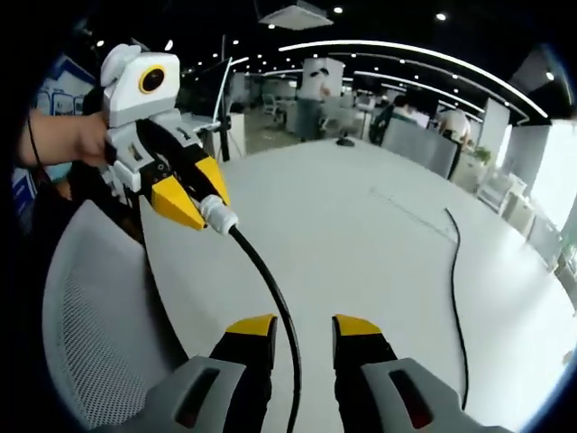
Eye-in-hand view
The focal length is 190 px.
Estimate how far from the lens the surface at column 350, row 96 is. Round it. 302 centimeters
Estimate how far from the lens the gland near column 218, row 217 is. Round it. 13 centimeters
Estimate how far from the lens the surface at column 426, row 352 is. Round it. 19 centimeters
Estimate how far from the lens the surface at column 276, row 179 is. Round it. 54 centimeters
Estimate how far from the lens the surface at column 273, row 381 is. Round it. 17 centimeters
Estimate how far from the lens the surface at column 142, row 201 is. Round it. 42 centimeters
